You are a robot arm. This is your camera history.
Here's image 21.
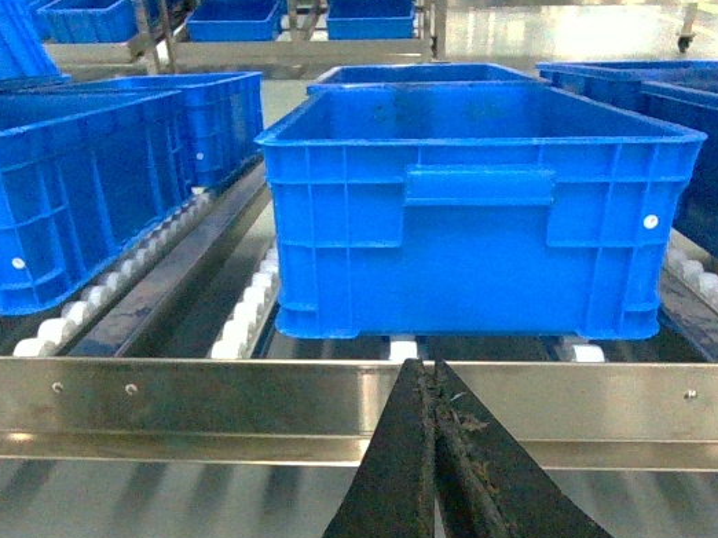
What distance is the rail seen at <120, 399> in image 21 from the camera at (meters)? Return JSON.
{"estimate_m": 0.41}
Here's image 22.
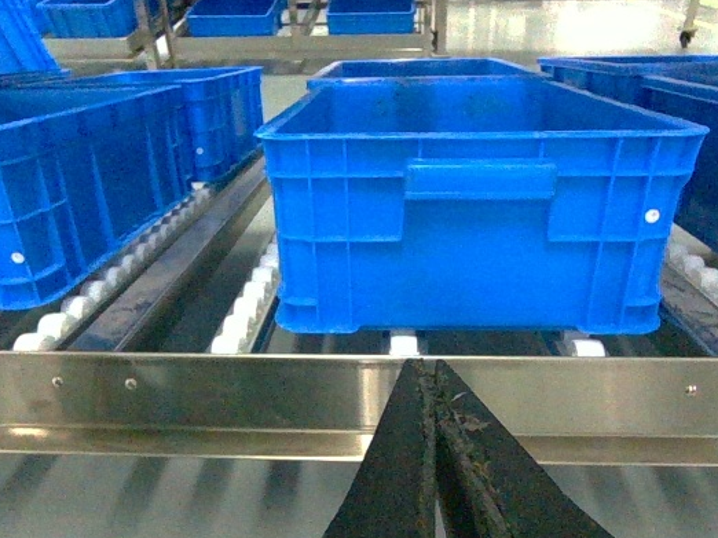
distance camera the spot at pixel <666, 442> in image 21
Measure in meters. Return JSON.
{"estimate_m": 0.39}
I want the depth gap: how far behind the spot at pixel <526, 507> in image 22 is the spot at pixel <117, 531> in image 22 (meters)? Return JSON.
{"estimate_m": 0.60}
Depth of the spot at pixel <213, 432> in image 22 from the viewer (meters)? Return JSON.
{"estimate_m": 0.42}
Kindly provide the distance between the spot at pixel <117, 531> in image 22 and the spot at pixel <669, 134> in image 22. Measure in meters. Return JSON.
{"estimate_m": 0.71}
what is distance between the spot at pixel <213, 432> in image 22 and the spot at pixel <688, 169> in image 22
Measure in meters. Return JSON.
{"estimate_m": 0.40}
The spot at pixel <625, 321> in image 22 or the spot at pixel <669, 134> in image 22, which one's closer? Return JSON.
{"estimate": "spot at pixel <669, 134> in image 22"}
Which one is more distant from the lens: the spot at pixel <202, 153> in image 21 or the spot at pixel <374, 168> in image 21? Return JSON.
{"estimate": "spot at pixel <202, 153> in image 21"}
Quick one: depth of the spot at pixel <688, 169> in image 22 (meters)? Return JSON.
{"estimate_m": 0.39}
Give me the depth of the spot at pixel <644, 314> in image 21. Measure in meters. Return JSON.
{"estimate_m": 0.44}
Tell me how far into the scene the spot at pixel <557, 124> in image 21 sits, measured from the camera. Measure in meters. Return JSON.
{"estimate_m": 0.69}
